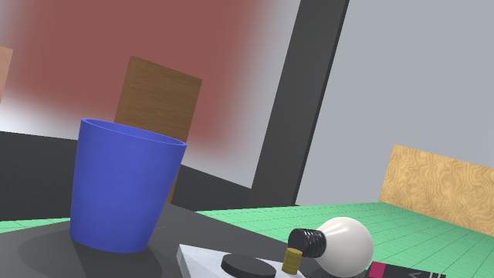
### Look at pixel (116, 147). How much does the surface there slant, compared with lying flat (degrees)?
~86 degrees

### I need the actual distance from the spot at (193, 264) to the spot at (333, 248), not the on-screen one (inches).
~5.7 inches

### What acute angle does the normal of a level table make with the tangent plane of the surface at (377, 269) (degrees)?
~0 degrees

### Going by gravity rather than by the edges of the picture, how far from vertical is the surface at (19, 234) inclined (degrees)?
~87 degrees

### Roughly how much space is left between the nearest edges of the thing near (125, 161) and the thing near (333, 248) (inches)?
~4.7 inches

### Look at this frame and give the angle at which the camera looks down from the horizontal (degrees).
~2 degrees

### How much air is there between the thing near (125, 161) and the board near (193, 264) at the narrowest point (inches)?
~1.0 inches

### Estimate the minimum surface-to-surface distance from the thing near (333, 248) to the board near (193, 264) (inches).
~0.4 inches

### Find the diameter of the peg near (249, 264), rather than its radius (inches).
~1.7 inches

